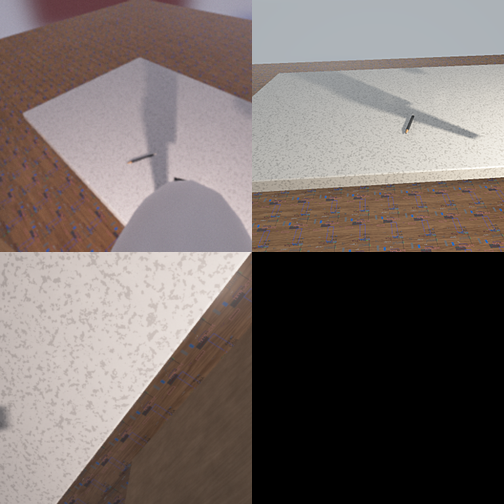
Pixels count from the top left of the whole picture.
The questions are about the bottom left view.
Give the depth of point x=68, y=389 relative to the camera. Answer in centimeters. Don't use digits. twenty-four centimetres
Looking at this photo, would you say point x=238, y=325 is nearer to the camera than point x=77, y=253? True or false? false
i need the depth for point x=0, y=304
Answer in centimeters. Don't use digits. twenty-two centimetres
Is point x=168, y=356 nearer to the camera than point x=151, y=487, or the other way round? point x=168, y=356
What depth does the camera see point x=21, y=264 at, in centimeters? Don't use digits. twenty centimetres
